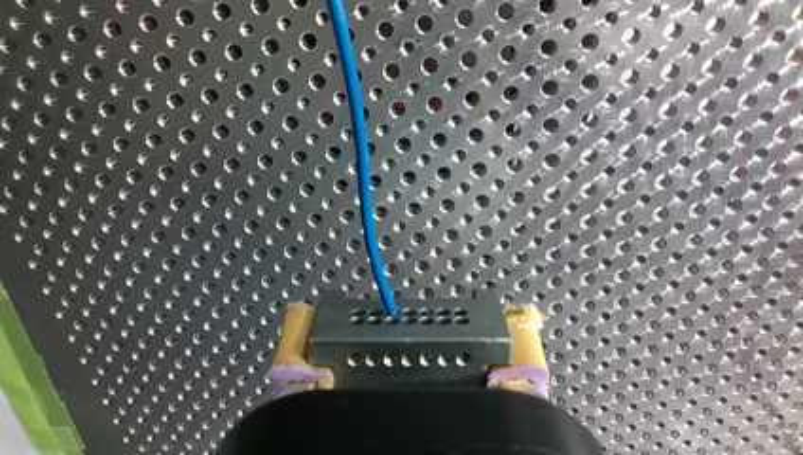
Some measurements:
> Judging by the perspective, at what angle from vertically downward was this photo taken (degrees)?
Around 28 deg
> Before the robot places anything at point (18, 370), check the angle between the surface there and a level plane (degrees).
Around 0 deg
